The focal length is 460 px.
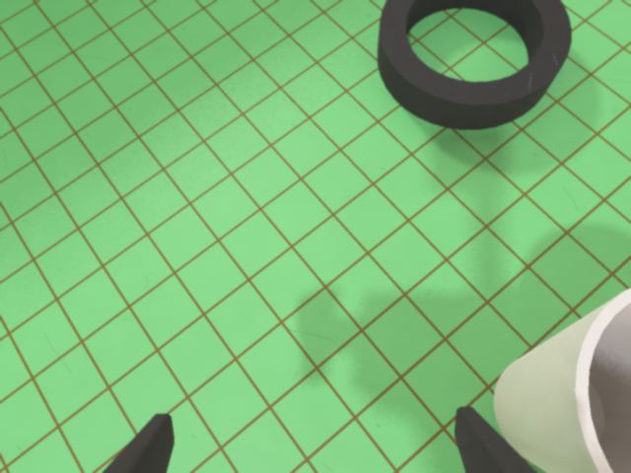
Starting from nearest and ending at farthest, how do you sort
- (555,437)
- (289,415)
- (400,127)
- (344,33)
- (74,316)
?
1. (555,437)
2. (289,415)
3. (74,316)
4. (400,127)
5. (344,33)

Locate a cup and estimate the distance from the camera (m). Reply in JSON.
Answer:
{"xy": [559, 396], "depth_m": 0.126}

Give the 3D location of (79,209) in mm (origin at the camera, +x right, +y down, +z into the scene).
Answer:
(-135, -16, 263)

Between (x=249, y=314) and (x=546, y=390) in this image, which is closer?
(x=546, y=390)

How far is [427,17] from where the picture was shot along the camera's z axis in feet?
0.962

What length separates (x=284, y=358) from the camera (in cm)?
22.7

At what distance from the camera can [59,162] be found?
0.275 m

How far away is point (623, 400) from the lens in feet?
0.631

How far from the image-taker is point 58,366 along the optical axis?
0.764 ft

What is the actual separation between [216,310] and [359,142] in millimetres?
124

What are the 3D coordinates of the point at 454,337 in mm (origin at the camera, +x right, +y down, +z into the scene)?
(68, 49, 225)

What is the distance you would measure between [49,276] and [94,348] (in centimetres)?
5.0

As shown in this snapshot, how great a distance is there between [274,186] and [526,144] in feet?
0.472

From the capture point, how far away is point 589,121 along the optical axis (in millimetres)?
260

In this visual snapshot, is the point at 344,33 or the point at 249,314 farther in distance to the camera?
the point at 344,33

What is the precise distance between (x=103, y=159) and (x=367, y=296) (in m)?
0.176

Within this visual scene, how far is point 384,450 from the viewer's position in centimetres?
21.0

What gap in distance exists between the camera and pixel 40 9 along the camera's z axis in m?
0.319
